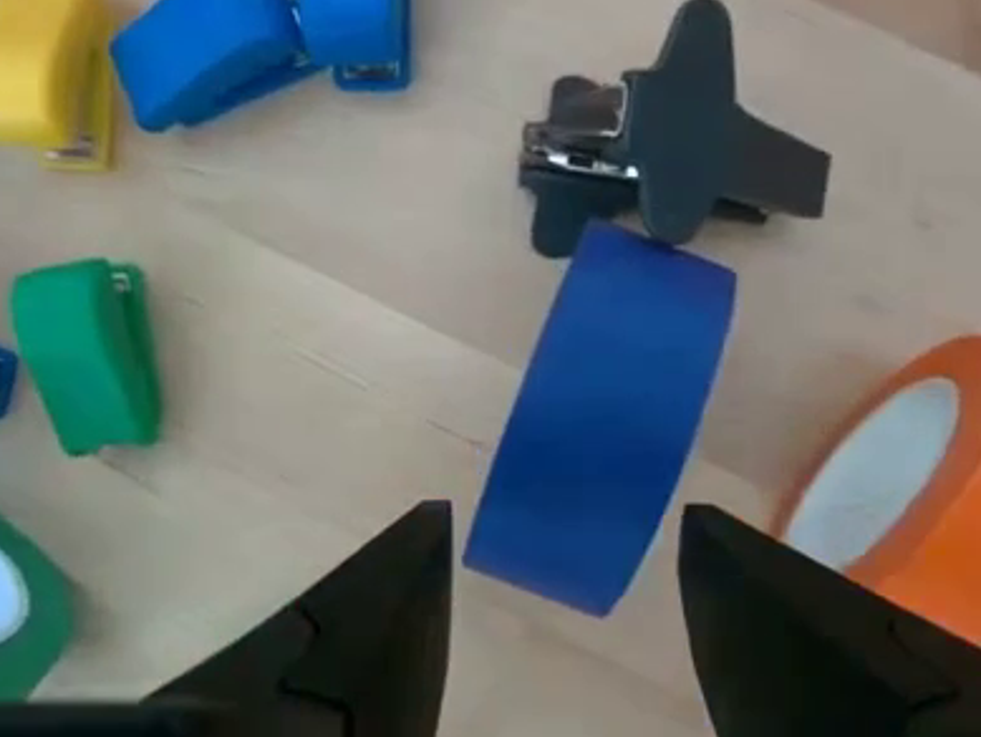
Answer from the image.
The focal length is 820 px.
How far across, left or right, is the upright blue tape roll at pixel (x=598, y=422) from the jaws? Measure in millimeters. -> 3 millimetres to the right.
Should the gripper go up or down in the onboard camera view so it's aimed squarely at the upright blue tape roll at pixel (x=598, y=422)? -> Up.
What is the remaining forward travel for the fingers to reach the upright blue tape roll at pixel (x=598, y=422)? Measure in millimeters. -> Around 7 millimetres.
